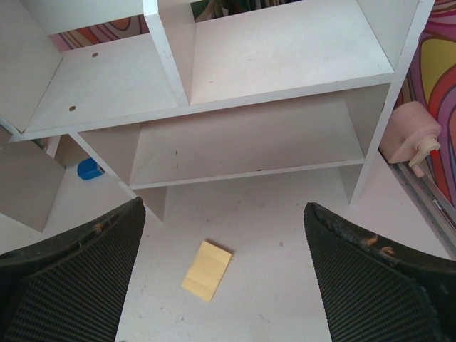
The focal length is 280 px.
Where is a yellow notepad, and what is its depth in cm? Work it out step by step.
Location: (207, 270)
Opposite edges: (195, 294), (219, 246)
Size in pixels = √((219 − 195)² + (294 − 246)²) = 54 px
True size ≈ 7.7 cm
Distance from the camera = focal length × true size ÷ size in pixels = 280 × 7.7 ÷ 54 = 39.9 cm
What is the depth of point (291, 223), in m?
0.443
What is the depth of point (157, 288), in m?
0.430
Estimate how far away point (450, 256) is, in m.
0.373
